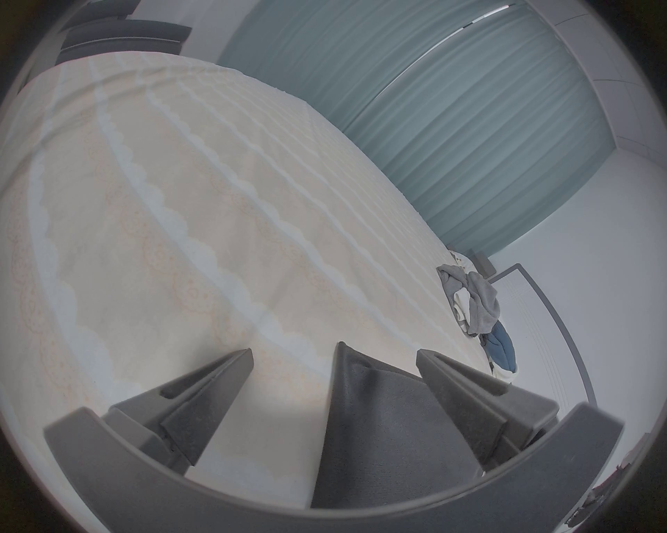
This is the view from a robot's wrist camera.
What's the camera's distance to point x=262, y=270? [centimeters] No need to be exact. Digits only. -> 12
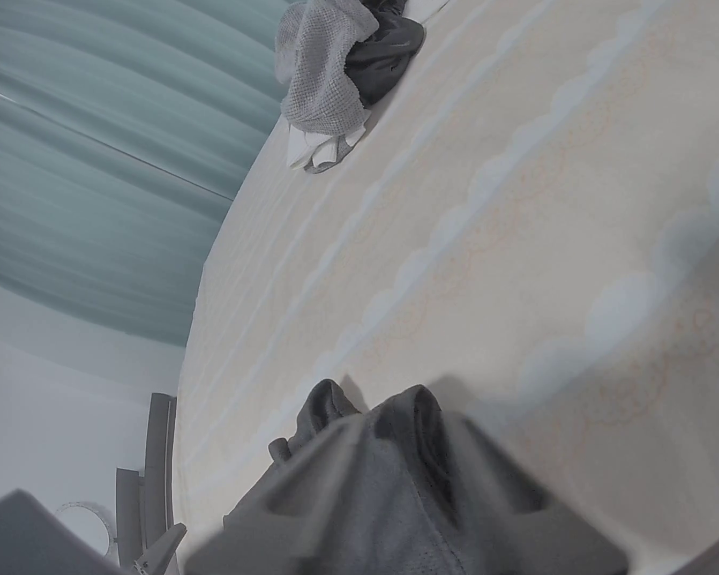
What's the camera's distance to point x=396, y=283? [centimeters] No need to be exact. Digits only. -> 14
